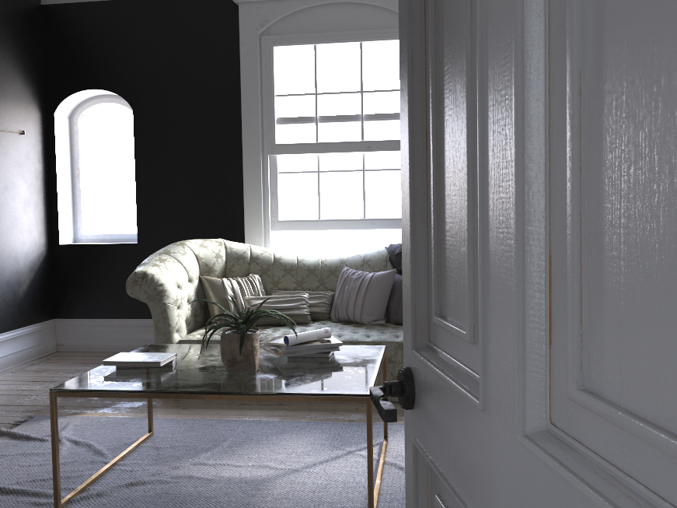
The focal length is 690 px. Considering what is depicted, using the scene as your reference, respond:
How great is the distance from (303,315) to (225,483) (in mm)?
2215

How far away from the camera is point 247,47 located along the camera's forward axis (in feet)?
21.1

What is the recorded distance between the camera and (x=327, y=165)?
650 centimetres

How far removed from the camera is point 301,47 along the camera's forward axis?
253 inches

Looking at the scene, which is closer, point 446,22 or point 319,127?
point 446,22

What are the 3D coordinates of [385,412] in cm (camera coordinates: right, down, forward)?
(8, 26, 112)

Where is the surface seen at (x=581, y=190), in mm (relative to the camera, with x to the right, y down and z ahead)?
(231, -60, 656)

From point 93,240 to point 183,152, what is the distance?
4.71 feet

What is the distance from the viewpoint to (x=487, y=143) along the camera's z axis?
851 mm

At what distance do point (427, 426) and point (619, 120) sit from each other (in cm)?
71

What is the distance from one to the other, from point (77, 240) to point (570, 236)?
7.20m

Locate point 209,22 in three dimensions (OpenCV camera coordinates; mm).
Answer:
(-1240, -2217, 6602)

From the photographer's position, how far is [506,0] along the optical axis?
78 centimetres

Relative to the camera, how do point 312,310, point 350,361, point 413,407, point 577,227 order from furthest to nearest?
point 312,310, point 350,361, point 413,407, point 577,227

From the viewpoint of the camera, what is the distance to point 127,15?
6.70 metres

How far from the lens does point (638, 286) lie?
1.87 ft

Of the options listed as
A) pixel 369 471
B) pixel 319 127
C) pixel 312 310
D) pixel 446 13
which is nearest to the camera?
pixel 446 13

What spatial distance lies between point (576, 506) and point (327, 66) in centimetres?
609

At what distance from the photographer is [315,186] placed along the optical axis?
21.4 feet

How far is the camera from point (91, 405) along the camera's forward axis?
489cm

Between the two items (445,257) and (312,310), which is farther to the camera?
(312,310)

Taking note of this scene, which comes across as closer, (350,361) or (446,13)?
(446,13)

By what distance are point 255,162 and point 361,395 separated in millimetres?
3972
